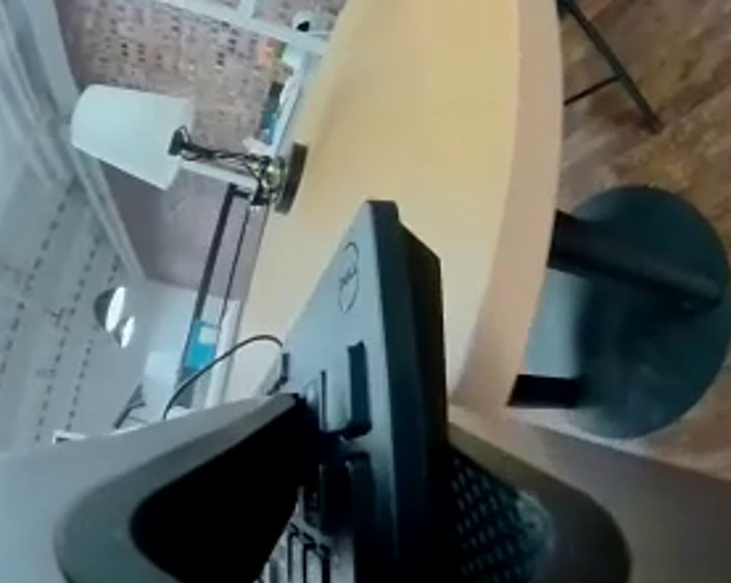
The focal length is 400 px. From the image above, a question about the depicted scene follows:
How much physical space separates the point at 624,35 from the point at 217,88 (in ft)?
7.16

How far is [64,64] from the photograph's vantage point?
1.80 m

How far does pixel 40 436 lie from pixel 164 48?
129.79 inches

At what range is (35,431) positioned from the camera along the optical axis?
2811mm

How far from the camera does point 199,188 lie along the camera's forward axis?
314.4 cm

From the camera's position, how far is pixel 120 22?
161.1cm

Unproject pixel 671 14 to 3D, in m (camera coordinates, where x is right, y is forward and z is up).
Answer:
(0.711, 0.634, 0.592)

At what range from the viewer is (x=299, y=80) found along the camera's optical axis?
146.2 cm

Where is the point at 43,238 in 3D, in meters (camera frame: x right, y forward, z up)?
(-2.697, 2.788, 0.336)

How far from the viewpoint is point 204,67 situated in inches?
77.65

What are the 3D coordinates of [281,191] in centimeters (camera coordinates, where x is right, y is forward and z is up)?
(-14.0, 63.0, 16.2)

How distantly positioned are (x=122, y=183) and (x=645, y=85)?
11.791ft

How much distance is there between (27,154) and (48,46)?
0.88m

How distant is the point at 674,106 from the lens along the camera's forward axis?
0.68 m

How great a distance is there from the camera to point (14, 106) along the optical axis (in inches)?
79.25

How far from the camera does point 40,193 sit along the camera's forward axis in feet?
8.50
